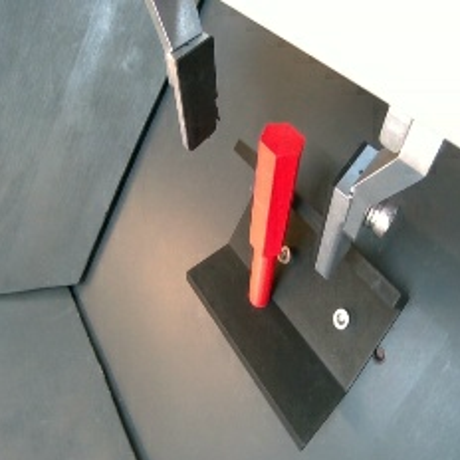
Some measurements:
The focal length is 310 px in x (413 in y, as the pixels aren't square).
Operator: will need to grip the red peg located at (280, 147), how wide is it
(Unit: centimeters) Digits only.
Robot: 1.8
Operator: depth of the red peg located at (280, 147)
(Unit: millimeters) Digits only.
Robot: 146
